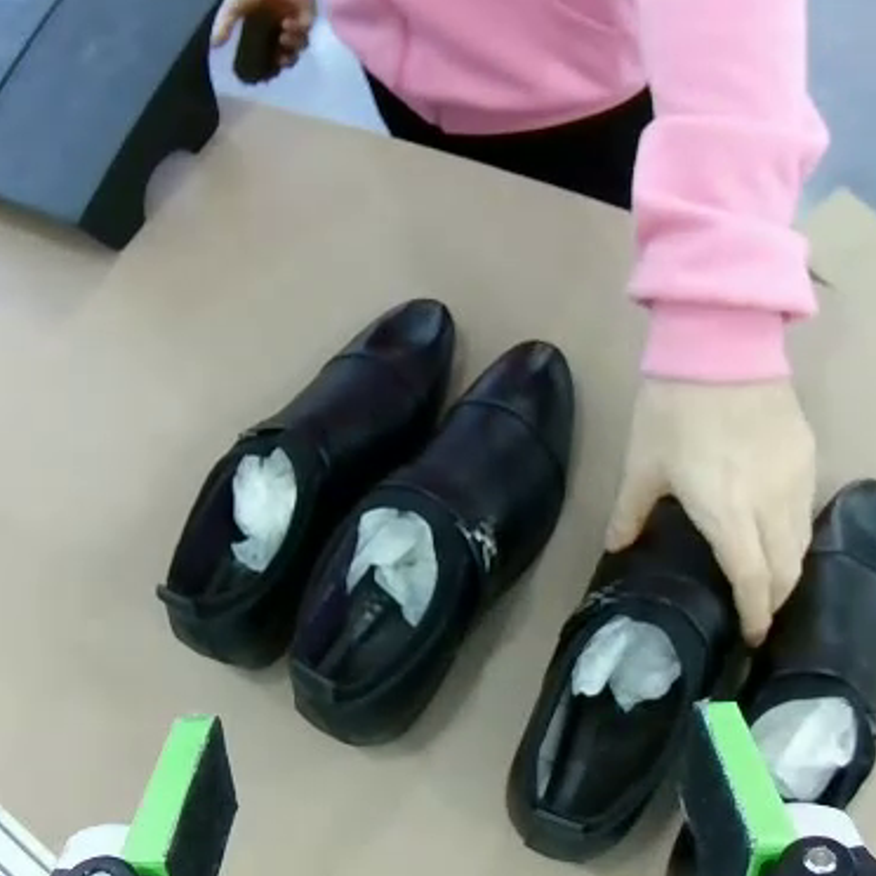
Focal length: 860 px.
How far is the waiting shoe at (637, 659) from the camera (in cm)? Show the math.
Real size ~ 17.0 cm
Opposite edges: (539, 851), (701, 535)
Apparent size = sqrt((701 - 539)**2 + (851 - 535)**2) = 355 px
Depth = focal length * real size / apparent size = 860 * 17.0 / 355 = 41.2 cm
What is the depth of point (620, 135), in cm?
80.2
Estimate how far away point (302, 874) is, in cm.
45.4
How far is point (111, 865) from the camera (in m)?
0.092
